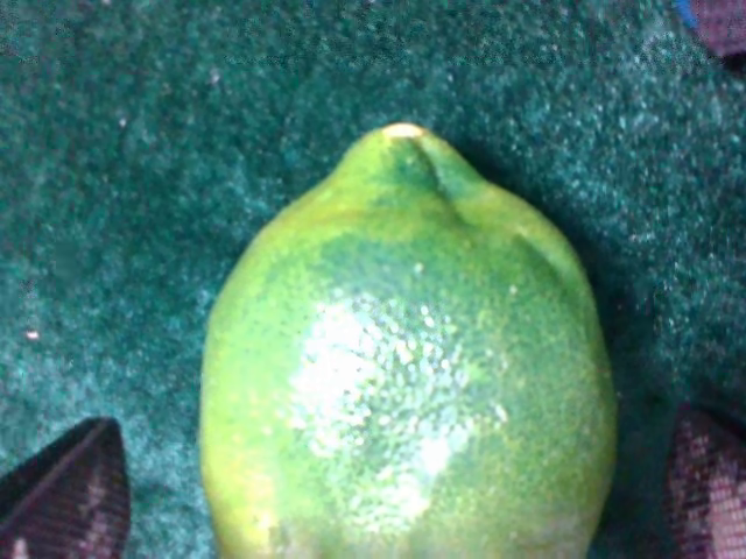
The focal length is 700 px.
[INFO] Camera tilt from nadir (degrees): 26
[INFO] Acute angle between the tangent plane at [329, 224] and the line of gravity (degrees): 16
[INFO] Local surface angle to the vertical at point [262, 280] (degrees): 29
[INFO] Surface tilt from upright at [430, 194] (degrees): 12
